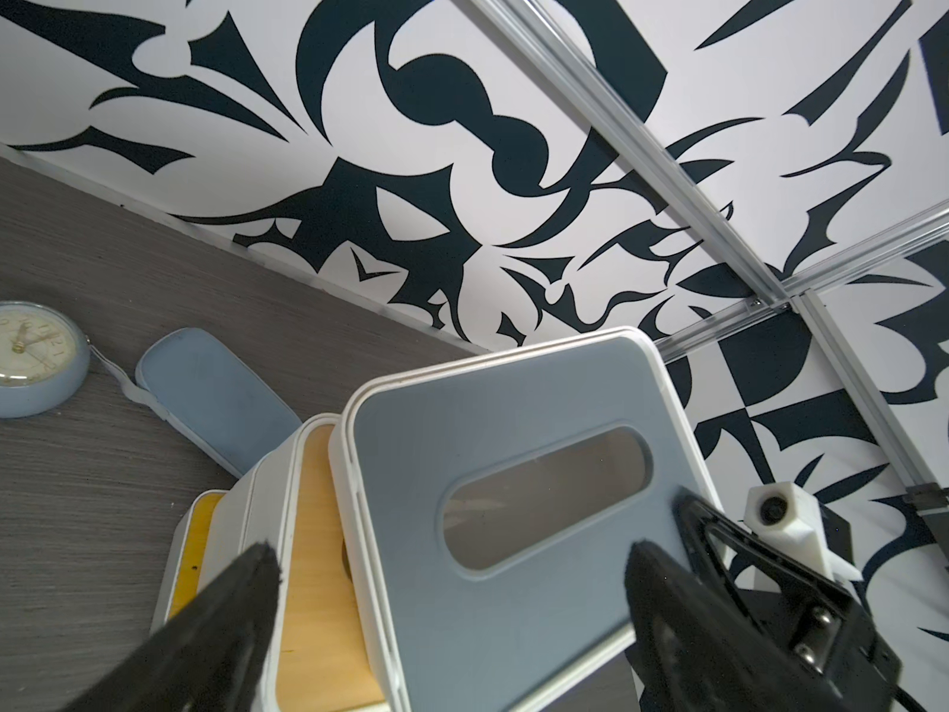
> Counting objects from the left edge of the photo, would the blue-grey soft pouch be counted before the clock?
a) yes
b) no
b) no
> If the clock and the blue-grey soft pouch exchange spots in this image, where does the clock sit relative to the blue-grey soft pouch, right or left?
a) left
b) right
b) right
